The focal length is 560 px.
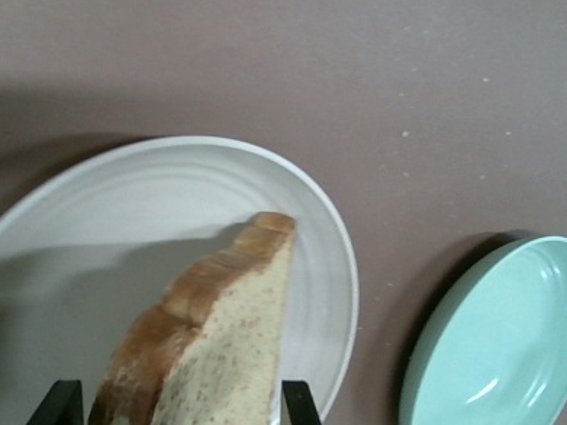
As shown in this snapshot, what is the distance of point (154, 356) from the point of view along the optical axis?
151 mm

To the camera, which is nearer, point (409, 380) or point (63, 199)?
point (63, 199)

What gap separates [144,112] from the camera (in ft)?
0.723

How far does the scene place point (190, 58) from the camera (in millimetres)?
226

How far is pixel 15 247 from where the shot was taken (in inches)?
7.57

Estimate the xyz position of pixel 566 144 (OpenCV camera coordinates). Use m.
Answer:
(0.200, -0.049, 0.424)

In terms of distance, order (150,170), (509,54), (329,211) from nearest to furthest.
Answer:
1. (150,170)
2. (329,211)
3. (509,54)

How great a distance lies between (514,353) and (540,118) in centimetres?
18.0

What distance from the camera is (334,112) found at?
28.2 cm

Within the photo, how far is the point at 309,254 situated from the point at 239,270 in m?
0.095

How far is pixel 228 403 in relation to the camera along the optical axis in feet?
0.631

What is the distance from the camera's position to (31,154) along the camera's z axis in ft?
0.647

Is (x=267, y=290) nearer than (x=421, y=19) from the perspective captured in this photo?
Yes

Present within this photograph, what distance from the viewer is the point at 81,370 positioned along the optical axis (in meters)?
0.228

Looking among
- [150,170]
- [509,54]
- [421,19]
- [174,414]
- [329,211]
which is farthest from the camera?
[509,54]

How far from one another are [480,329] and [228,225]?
239 millimetres

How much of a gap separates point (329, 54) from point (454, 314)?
0.179 meters

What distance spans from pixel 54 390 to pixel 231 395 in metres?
0.066

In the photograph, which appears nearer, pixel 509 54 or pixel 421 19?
pixel 421 19

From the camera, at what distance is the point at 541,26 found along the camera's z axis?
0.367 meters

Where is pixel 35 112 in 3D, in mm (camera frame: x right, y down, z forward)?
(-90, -36, 194)

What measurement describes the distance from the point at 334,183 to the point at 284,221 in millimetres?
55

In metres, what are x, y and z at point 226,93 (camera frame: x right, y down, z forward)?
(-0.025, -0.052, 0.241)
